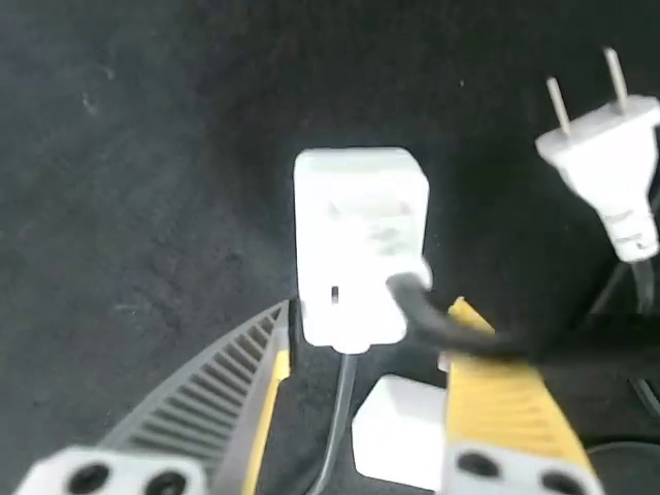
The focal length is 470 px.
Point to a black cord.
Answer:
(438, 323)

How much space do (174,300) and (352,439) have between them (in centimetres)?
8.7

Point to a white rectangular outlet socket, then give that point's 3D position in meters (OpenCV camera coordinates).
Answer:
(356, 228), at (0.008, -0.003, 0.104)

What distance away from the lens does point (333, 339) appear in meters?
0.120

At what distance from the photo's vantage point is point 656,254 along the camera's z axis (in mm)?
136

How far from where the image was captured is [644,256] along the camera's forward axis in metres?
0.119

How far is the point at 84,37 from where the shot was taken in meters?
0.100

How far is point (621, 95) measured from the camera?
104 mm

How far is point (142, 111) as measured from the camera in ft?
0.357

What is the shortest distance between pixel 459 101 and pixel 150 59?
7.0cm

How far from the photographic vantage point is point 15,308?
0.451 ft

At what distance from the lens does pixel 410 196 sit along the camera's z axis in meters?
0.103

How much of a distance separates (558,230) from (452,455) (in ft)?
0.268

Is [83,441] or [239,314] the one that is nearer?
[239,314]

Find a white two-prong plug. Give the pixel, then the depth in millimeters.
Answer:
(603, 155), 106 millimeters

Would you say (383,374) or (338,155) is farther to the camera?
(383,374)

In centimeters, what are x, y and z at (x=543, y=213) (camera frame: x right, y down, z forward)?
(6.1, -0.8, 12.7)

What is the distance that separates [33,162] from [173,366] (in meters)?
0.074

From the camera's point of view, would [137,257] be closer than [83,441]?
Yes

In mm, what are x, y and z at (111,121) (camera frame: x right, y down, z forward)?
(-48, -28, 110)
